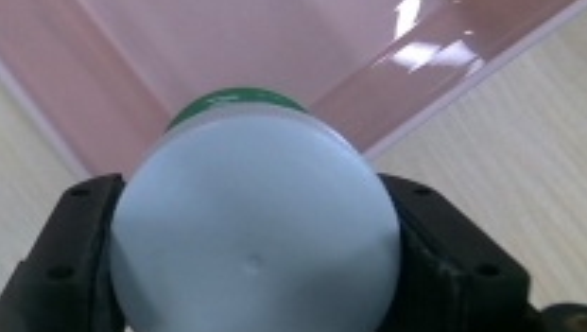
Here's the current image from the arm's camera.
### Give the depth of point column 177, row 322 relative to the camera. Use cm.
8.4 cm

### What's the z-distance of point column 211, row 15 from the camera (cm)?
28.1 cm

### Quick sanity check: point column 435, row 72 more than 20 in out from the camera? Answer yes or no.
no

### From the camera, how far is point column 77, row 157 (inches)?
6.5 in

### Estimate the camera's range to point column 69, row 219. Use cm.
8.4 cm

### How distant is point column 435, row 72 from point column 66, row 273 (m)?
0.150 m

